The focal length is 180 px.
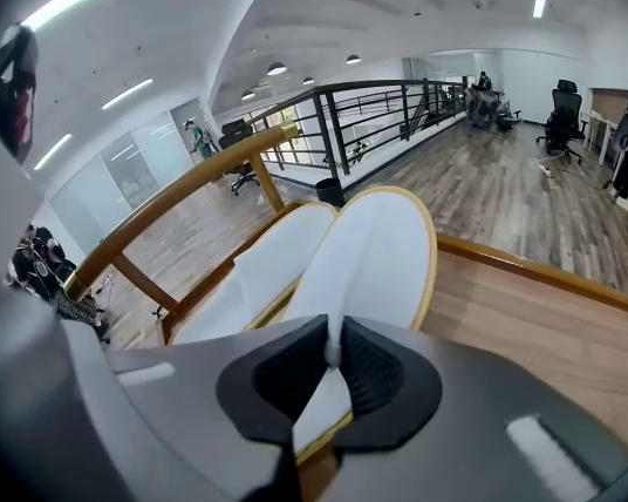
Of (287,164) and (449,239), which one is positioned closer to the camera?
(449,239)

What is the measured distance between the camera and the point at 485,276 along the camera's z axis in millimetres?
120

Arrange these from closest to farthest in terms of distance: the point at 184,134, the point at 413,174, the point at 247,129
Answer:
the point at 413,174 → the point at 247,129 → the point at 184,134

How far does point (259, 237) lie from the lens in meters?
0.271

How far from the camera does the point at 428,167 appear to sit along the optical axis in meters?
1.582

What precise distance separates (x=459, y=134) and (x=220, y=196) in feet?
14.824

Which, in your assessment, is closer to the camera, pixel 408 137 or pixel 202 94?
pixel 408 137

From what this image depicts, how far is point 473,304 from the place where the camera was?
0.113 m

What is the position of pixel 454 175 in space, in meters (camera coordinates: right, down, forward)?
(1.383, -0.725, 1.334)

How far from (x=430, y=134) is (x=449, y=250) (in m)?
3.406

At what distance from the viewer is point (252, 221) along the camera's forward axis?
188.2cm

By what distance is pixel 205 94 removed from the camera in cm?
327.1

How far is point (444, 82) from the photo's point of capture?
198.3cm

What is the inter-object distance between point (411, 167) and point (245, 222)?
78.31 inches

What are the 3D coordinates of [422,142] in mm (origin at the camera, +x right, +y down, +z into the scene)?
(1645, -1645, 2099)

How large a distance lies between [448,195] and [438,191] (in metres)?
0.093

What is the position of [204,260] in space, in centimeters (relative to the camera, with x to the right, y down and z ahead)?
(-109.0, 11.9, 166.2)

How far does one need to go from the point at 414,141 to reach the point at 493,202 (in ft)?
5.787

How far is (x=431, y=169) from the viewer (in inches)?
60.10

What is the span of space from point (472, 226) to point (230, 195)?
3.216m

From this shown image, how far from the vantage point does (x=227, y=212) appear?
227.3 cm

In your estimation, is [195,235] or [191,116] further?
[191,116]

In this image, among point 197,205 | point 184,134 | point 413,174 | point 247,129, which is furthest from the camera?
point 184,134
